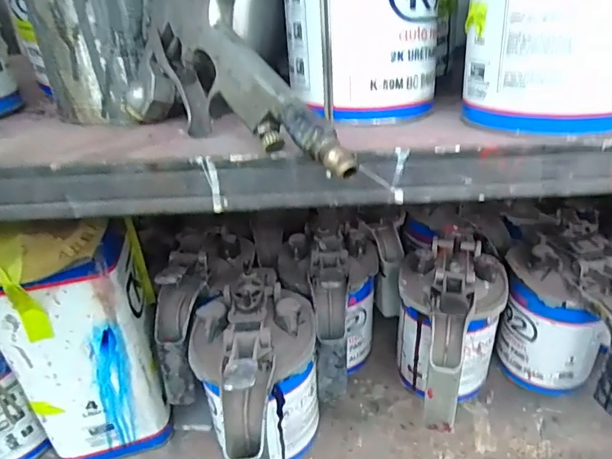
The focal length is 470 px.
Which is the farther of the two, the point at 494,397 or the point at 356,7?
the point at 494,397

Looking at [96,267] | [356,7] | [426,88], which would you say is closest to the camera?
[356,7]

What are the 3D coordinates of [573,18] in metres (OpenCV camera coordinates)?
(0.133, -0.104, 0.226)

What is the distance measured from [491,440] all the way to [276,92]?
0.410 meters

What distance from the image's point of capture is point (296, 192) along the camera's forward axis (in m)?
0.256

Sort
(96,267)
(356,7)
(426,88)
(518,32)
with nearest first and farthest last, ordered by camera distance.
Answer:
1. (518,32)
2. (356,7)
3. (426,88)
4. (96,267)

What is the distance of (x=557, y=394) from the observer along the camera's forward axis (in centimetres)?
50.2

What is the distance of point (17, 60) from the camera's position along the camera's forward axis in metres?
0.453

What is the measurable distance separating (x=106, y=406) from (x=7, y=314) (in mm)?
122

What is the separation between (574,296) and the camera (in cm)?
42.2

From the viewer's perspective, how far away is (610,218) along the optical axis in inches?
20.13

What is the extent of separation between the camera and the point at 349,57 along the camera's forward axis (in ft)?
0.960

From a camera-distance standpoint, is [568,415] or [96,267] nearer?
[96,267]

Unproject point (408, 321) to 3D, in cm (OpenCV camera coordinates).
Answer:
(10.7, 9.6, 47.9)

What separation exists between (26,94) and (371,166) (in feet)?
1.236

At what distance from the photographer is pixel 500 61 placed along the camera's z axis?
0.253m

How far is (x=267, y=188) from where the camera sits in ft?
0.839

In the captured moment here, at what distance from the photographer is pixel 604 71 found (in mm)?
236

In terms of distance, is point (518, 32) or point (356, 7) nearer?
point (518, 32)

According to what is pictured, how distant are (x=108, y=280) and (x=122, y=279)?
0.071 ft

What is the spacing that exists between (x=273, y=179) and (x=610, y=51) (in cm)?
18.6

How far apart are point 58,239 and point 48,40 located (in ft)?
0.454

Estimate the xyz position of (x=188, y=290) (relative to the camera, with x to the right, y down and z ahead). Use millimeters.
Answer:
(-116, 61, 478)
